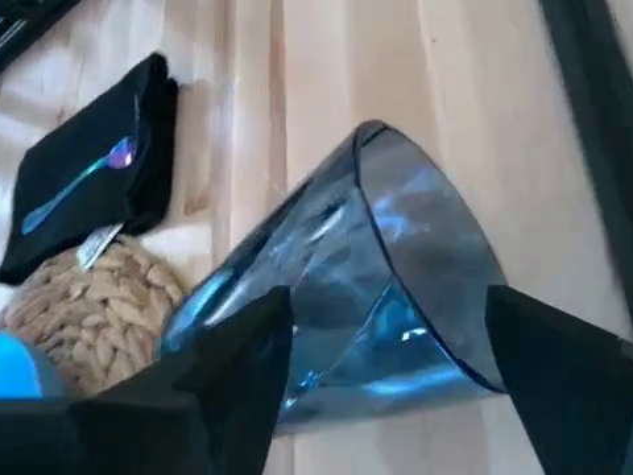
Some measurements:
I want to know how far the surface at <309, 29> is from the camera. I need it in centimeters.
25.9 centimeters
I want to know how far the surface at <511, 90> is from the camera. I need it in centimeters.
17.3 centimeters
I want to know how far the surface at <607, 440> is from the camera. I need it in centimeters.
6.3 centimeters
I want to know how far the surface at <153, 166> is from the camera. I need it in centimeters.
29.2 centimeters
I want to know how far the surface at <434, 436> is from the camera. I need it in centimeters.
15.6 centimeters
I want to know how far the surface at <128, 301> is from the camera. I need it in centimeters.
27.5 centimeters
